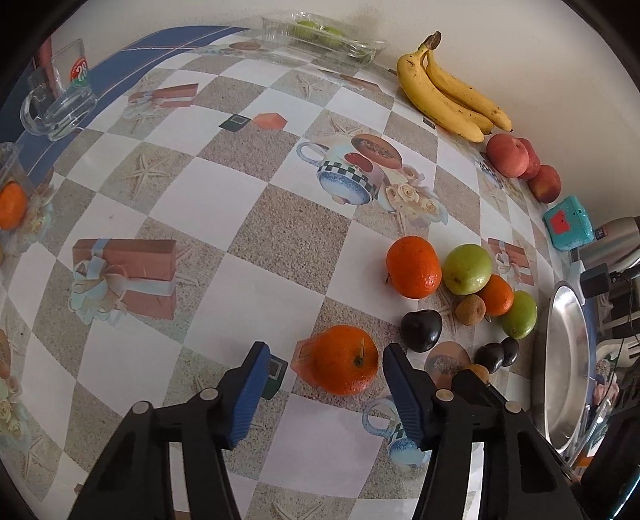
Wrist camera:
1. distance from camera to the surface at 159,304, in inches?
Depth: 4.7 inches.
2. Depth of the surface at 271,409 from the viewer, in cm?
About 12.1 centimetres from the camera.
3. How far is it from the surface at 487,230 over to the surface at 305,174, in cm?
Looks like 19.9 centimetres.
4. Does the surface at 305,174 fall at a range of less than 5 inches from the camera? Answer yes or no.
no
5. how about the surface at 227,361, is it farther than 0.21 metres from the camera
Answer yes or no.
no
